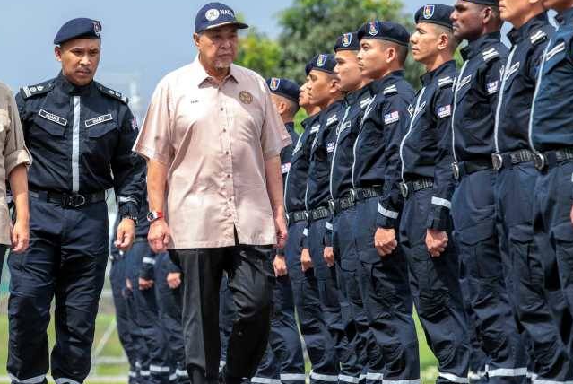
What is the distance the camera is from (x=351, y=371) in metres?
20.8

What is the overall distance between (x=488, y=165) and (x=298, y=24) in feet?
103

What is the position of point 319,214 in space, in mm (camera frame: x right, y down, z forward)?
(286, 197, 22176)

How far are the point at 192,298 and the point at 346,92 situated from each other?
22.8 ft

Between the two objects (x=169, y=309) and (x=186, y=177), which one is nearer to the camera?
(x=186, y=177)

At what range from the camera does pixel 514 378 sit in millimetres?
15812

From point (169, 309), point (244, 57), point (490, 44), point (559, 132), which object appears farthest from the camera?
point (244, 57)

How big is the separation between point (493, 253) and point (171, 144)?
2.14 meters

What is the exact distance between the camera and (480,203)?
1598 centimetres

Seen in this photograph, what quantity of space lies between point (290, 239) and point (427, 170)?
21.0 ft

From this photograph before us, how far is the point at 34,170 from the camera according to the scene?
690 inches

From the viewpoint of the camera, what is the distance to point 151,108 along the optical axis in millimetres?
16223

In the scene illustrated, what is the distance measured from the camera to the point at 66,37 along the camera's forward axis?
57.5 ft

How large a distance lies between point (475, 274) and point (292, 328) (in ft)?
26.8

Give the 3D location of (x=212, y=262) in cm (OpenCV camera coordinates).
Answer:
(-46, 44, 1598)

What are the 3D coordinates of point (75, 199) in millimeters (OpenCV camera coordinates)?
(-1422, 51, 17399)

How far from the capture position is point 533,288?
48.3 feet

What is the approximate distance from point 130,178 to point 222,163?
2.04m

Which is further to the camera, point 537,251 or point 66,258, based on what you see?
point 66,258

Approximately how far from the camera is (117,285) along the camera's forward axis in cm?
3201

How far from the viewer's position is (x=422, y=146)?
57.6 ft

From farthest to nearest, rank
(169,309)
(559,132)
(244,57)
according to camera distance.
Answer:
(244,57) → (169,309) → (559,132)

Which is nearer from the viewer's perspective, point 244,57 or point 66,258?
point 66,258
